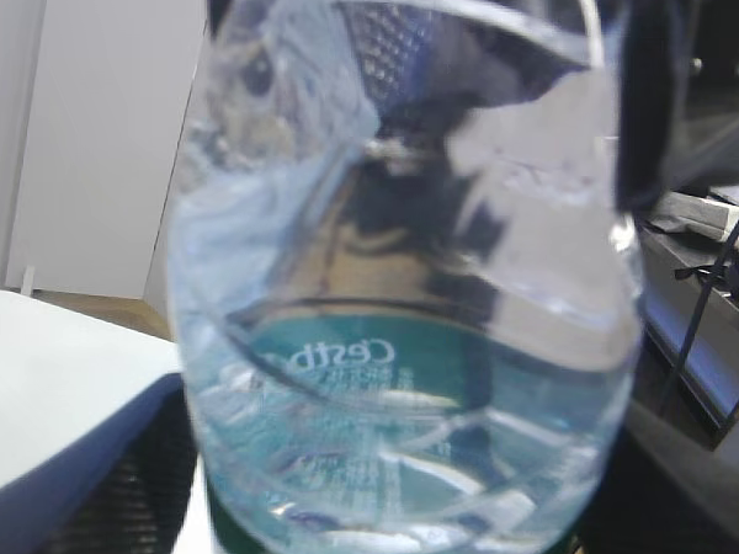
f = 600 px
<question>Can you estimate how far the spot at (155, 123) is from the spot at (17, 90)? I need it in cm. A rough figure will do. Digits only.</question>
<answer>36</answer>
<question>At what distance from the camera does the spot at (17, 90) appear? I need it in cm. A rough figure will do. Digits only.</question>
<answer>157</answer>
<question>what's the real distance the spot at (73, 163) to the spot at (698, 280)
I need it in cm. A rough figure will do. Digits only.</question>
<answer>181</answer>
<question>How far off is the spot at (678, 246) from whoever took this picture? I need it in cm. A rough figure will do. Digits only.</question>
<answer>195</answer>
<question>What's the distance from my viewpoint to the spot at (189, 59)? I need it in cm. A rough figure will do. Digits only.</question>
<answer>174</answer>
